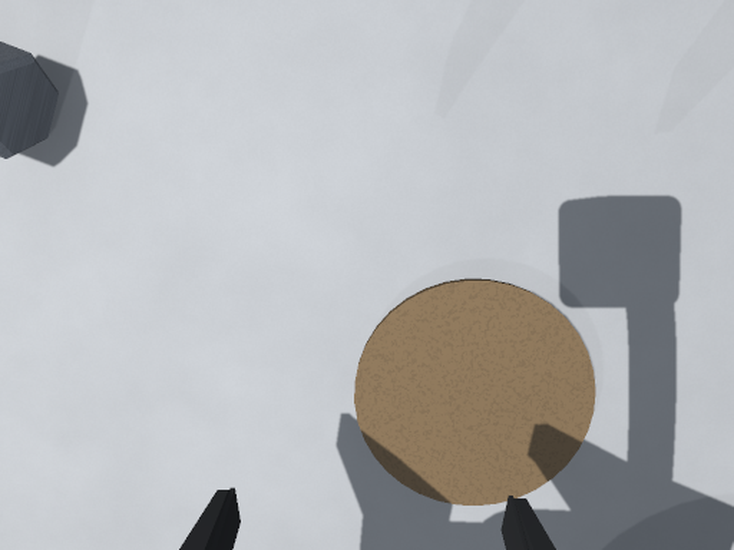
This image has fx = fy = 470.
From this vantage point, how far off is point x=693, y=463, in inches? 7.1 inches
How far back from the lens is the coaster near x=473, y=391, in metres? 0.176 metres
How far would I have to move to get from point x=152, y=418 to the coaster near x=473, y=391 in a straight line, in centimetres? 12.8 centimetres
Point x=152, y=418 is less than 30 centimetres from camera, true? yes
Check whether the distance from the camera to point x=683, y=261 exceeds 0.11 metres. yes
